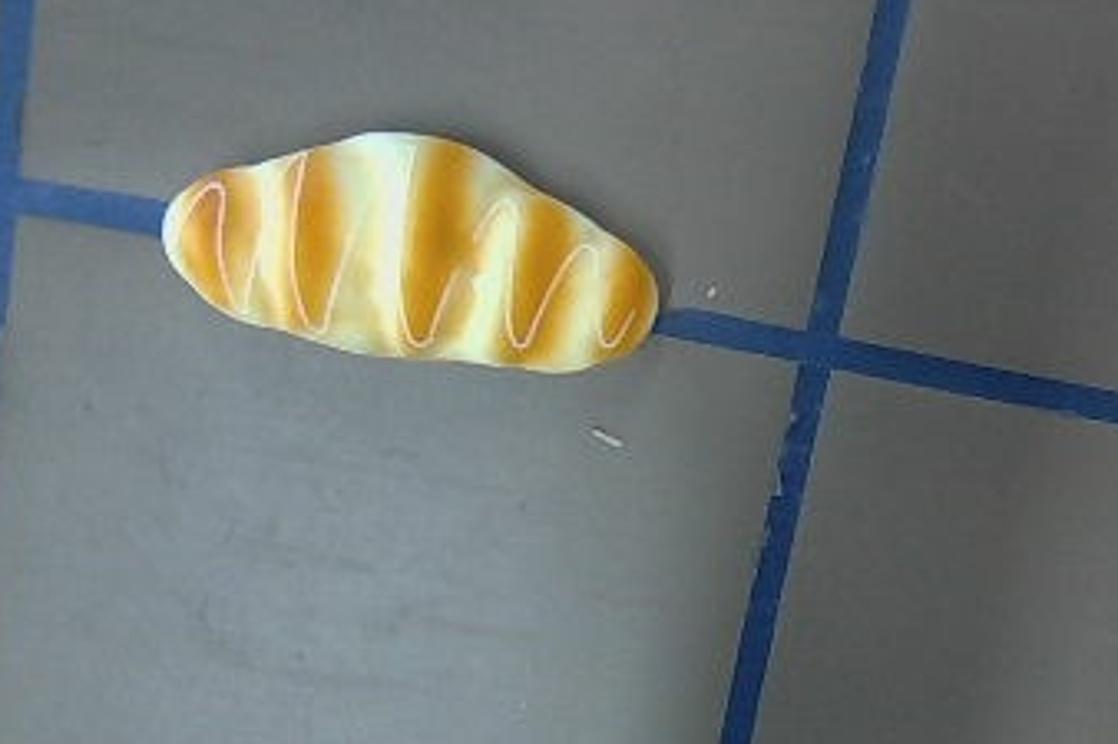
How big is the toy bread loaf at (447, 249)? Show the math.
True size ≈ 13.0 cm
Endpoints: (163, 221), (647, 269)
Apparent size = √((647 - 163)² + (269 - 221)²) = 486 px
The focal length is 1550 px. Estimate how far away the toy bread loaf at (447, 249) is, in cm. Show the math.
Distance = focal length · true size / apparent size = 1550 · 13.0 / 486 = 41.5 cm
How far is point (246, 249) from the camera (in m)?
0.414
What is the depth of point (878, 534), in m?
0.476
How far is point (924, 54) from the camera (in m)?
0.444
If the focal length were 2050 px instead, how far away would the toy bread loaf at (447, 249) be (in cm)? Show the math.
Distance = focal length · true size / apparent size = 2050 · 13.0 / 486 = 54.8 cm
